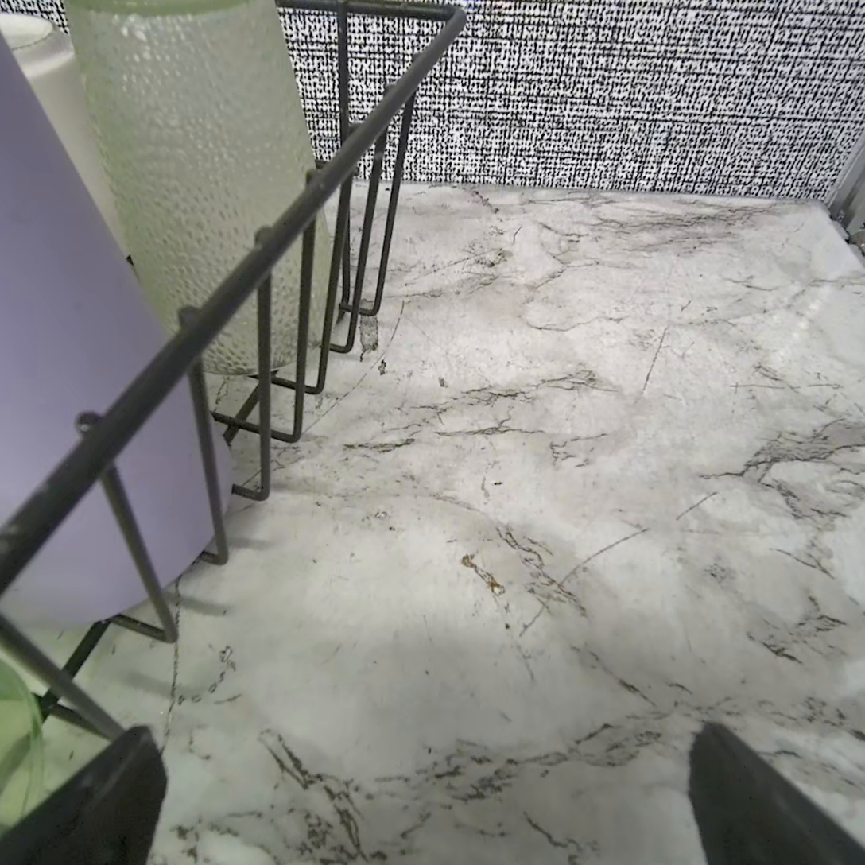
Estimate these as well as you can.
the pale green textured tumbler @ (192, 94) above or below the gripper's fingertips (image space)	above
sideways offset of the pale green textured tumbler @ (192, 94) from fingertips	5.6 cm left
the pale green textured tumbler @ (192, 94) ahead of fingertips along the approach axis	9.8 cm
